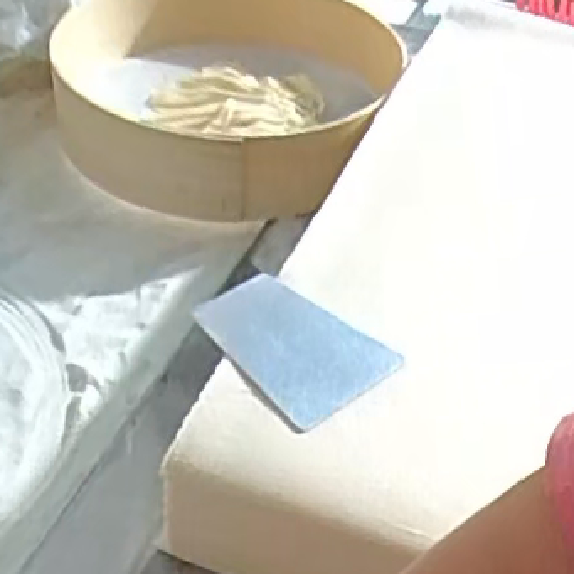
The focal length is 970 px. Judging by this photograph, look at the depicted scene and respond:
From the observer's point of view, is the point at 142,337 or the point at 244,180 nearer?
the point at 142,337

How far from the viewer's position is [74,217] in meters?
0.790

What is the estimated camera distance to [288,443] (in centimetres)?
50.7

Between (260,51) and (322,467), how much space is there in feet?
1.945

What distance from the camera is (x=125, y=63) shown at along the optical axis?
910 millimetres

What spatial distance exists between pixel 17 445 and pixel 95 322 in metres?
0.130

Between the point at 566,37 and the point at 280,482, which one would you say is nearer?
the point at 280,482

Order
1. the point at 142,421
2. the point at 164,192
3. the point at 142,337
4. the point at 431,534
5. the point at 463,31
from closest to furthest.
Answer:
the point at 431,534 < the point at 142,421 < the point at 142,337 < the point at 164,192 < the point at 463,31

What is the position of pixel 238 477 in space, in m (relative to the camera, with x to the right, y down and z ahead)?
(-0.025, 0.097, 0.484)

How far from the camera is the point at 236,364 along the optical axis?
1.775ft

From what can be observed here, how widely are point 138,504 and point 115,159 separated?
0.304 m

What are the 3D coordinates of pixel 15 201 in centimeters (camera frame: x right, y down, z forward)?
(-21.5, -6.7, 78.8)

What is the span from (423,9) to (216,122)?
470 millimetres

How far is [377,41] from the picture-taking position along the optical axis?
97.2 centimetres

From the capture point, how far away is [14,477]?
0.586 meters

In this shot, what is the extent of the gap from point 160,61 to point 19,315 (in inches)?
13.35

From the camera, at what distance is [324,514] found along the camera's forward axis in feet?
1.577

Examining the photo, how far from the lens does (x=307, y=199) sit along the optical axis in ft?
2.644

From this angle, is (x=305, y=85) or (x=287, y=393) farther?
(x=305, y=85)

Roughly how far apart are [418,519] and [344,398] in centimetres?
8.6

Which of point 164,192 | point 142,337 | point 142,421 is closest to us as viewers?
point 142,421

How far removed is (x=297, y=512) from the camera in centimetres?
48.2

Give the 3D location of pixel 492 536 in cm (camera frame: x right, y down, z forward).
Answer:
(7.0, 8.5, 32.1)
